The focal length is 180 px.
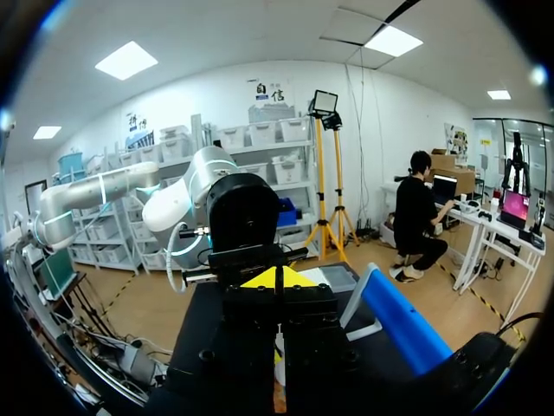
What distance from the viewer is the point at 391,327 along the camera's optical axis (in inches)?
8.25

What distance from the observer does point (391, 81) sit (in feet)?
7.065

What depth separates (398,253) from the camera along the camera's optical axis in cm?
171.6

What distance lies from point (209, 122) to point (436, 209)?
8.706 feet

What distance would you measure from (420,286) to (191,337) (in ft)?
6.265

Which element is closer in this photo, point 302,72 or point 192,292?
point 192,292

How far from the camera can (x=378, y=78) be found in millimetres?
2133

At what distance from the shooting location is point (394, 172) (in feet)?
8.281

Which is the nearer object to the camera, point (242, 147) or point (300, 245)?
point (242, 147)

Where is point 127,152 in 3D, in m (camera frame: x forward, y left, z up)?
(1.907, 2.251, 0.752)

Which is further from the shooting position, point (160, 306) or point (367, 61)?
point (367, 61)

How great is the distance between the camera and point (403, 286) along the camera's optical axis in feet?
4.472

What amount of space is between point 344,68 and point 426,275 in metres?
2.908

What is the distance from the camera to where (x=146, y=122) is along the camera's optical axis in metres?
1.924

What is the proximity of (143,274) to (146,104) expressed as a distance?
8.035ft

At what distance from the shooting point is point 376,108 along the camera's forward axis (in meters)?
2.253

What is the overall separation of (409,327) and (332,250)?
2.173 meters

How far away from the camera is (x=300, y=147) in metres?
2.094

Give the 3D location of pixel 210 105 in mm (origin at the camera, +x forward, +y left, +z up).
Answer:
(2011, 909, 1272)

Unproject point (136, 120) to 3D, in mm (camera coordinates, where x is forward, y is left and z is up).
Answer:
(1881, 2160, 1244)

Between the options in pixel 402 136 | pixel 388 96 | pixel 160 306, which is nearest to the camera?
pixel 160 306

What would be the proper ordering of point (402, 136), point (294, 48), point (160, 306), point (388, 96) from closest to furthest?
point (160, 306)
point (294, 48)
point (388, 96)
point (402, 136)

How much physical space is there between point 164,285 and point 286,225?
164.8cm
